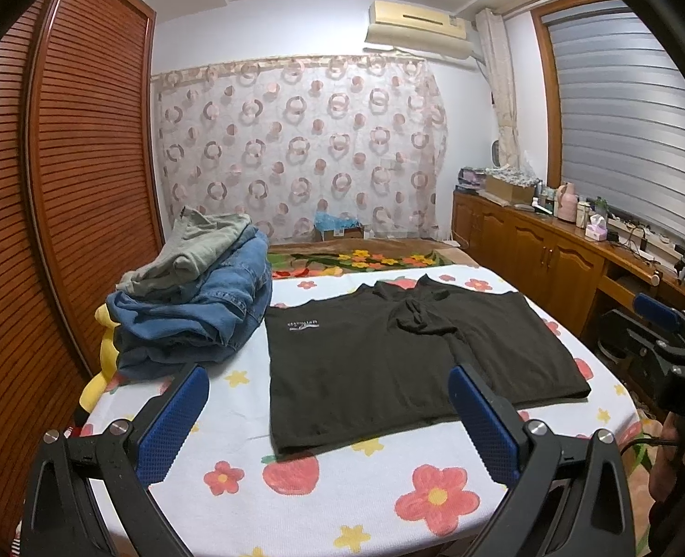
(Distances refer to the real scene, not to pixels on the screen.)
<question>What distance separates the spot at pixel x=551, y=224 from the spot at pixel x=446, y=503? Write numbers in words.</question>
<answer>One hundred fifty-eight centimetres.</answer>
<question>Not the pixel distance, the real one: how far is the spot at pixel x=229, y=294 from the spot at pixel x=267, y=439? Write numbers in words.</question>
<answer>Seventeen centimetres.</answer>
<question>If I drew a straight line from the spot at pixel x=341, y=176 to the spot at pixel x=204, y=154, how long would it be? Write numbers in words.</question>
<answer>One hundred four centimetres.</answer>
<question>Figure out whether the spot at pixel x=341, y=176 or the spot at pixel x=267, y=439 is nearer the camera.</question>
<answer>The spot at pixel x=267, y=439.</answer>
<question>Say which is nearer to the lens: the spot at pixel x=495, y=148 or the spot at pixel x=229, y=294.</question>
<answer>The spot at pixel x=229, y=294.</answer>
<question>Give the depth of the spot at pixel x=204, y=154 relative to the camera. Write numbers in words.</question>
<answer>One hundred seventy-nine centimetres.</answer>
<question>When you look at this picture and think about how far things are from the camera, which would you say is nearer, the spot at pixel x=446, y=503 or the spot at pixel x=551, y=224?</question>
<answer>The spot at pixel x=446, y=503.</answer>
